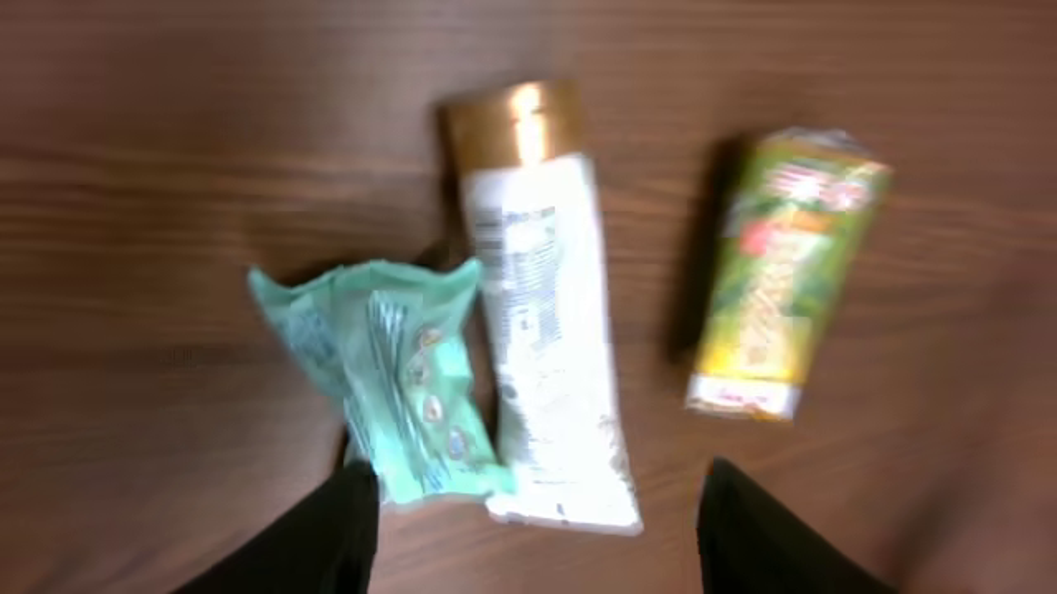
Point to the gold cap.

x=519, y=127

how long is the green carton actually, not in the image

About 13.9 cm.

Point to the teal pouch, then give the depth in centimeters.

x=393, y=378, 17.8 cm

